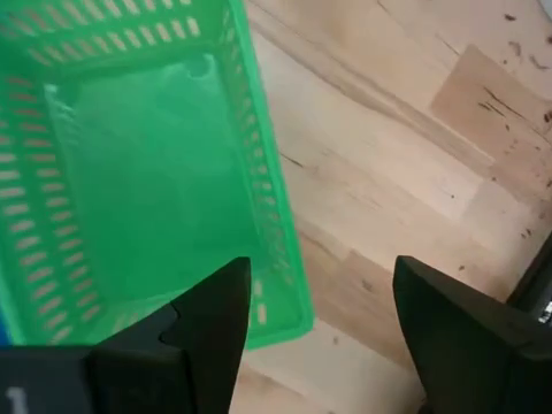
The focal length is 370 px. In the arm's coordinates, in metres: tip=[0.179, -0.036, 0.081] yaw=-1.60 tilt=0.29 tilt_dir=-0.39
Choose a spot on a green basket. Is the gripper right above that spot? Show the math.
Green basket: at (94, 96)
Spot straight below the gripper: (288, 226)
Gap right in the picture ≈ -0.097 m
Gap up in the picture ≈ 0.068 m
Picture right, in the arm's axes = (cos(yaw), sin(yaw)) = (cos(-1.60), sin(-1.60)) = (-0.029, -1.000)
Picture up, in the arm's axes = (-sin(yaw), cos(yaw)) = (1.000, -0.029)
Move = gap right * picture right + gap up * picture up = -0.097 * (-0.029, -1.000) + 0.068 * (1.000, -0.029) = (0.071, 0.095) m
Target = tip + move = (0.179, -0.036) + (0.071, 0.095) = (0.250, 0.059) m
Length of the move = sqrt(0.071^2 + 0.095^2) = 0.119 m
Lined up (within 0.02 m)? 0.119 >= 0.02, so no
